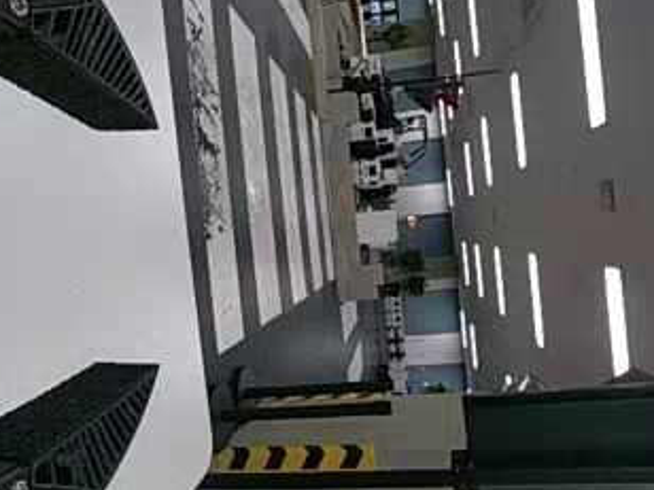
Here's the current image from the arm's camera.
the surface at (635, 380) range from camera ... 159 centimeters
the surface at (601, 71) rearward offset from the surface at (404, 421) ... 112 centimeters
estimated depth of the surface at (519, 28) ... 569 centimeters
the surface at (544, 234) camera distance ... 555 centimeters
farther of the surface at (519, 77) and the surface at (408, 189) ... The surface at (408, 189)
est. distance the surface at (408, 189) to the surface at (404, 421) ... 1093 centimeters
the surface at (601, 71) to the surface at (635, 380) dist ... 297 centimeters
